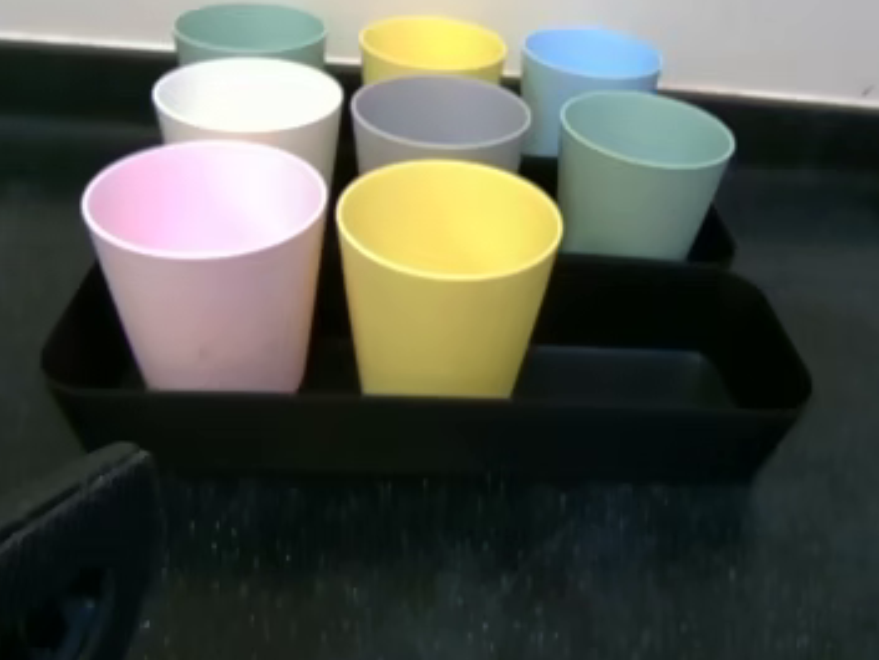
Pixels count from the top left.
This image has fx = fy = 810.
Q: Drawing a vertical divider line midway between the yellow plastic cup at pixel (449,225) and the pink cup at pixel (205,207), which side of it is the yellow plastic cup at pixel (449,225) on, left or right?
(A) right
(B) left
A: (A)
Q: If a robot asked for the item further left, in the camera's view, chose wrongly, which did it take, the pink cup at pixel (205,207) or the grey cup at pixel (427,118)?
(A) the pink cup
(B) the grey cup
A: (B)
Q: When the tray at pixel (663,382) is dragged toward the photo's centre, which side of it leads, right or left?
(A) left
(B) right
A: (A)
Q: Does moving the grey cup at pixel (427,118) a short way to the left in the image take it farther from the white plastic cup at pixel (245,98)?
(A) yes
(B) no
A: (B)
